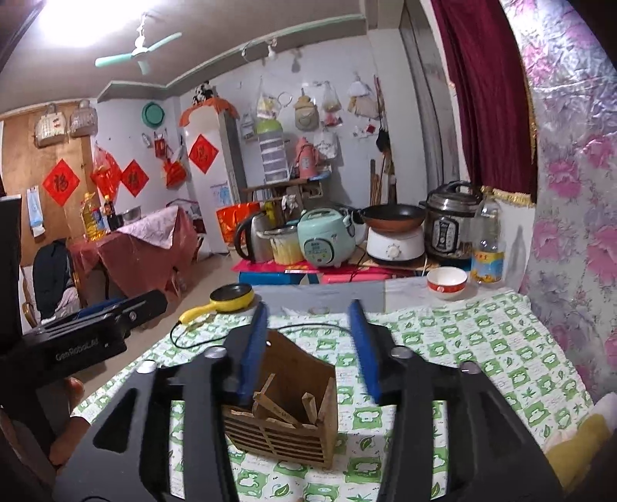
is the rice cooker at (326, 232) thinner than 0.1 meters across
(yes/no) no
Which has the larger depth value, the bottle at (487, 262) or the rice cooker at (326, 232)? the rice cooker
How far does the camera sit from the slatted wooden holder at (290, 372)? about 0.240 meters
